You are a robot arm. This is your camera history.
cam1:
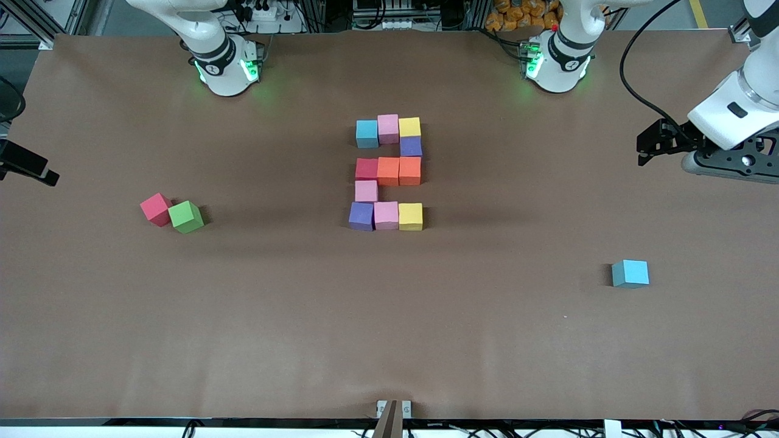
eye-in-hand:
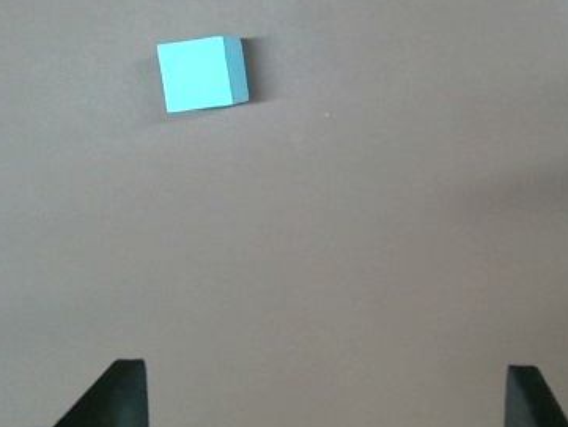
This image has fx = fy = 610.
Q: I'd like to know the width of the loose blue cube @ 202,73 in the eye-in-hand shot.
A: In reality, the loose blue cube @ 202,73 in the eye-in-hand shot is 3.0 in wide.
